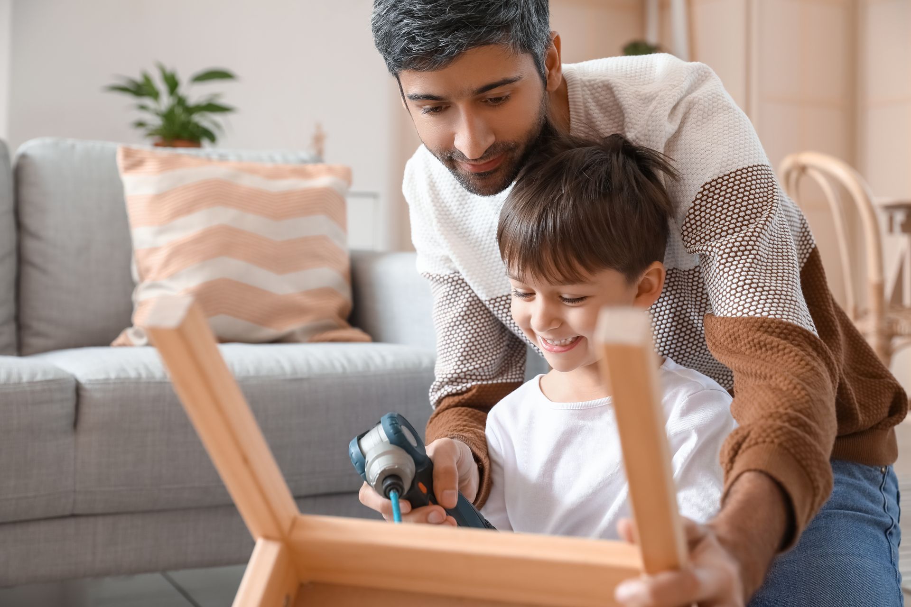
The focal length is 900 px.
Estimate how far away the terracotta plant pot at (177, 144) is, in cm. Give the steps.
Opposite edges: (153, 143), (201, 143)
Real size ≈ 15.9 cm
Size in the image = 201 − 153 = 48 px
Depth = focal length × real size / size in the image = 900 × 15.9 / 48 = 298.1 cm
